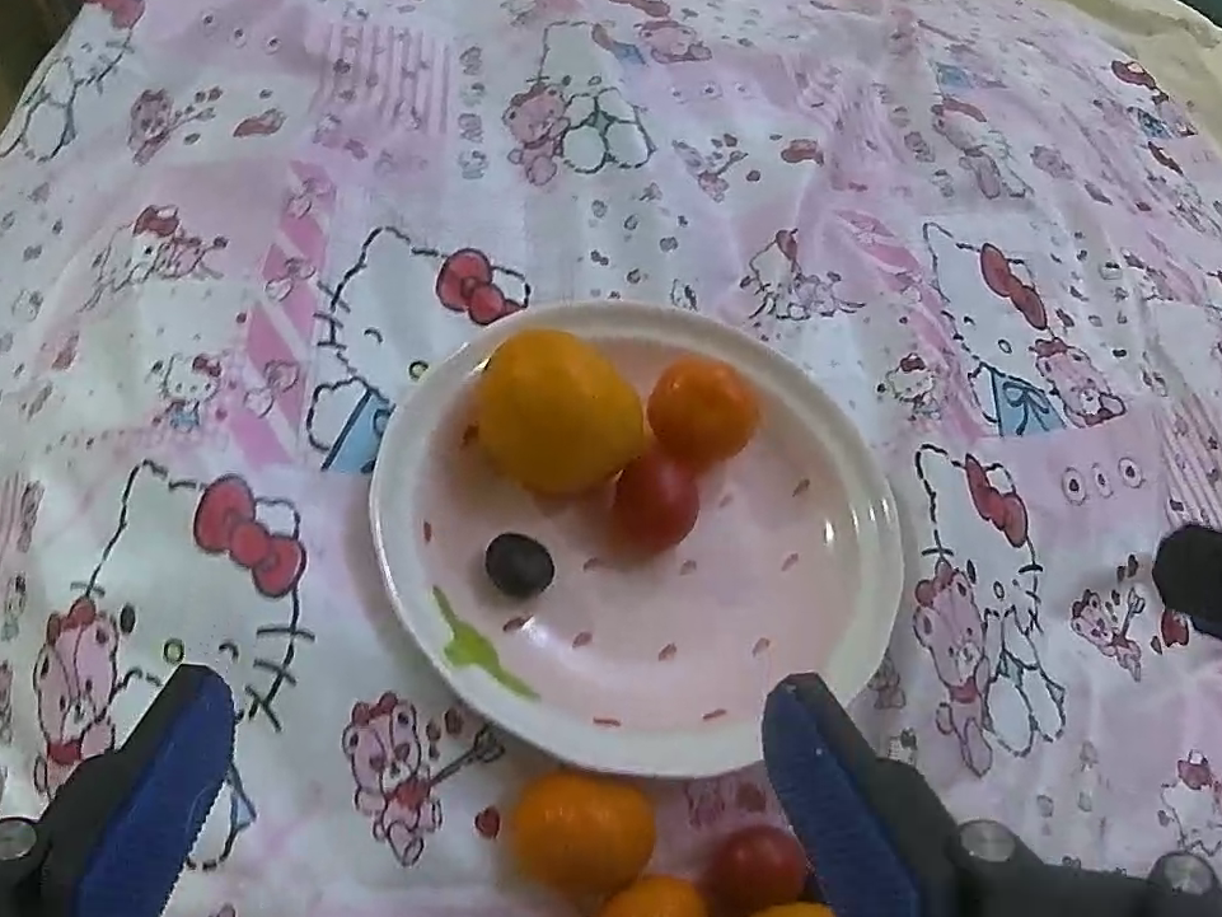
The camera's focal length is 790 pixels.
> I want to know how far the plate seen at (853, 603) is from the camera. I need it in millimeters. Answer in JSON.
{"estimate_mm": 267}
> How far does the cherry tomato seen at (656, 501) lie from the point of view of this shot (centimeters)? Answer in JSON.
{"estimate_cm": 28.1}
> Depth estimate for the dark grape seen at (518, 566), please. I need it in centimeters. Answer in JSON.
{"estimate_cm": 27.0}
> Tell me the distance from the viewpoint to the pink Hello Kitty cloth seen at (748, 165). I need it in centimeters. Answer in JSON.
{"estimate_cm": 41.5}
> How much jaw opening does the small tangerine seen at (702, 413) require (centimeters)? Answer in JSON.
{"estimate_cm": 4.3}
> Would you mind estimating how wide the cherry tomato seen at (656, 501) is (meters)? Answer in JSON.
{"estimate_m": 0.033}
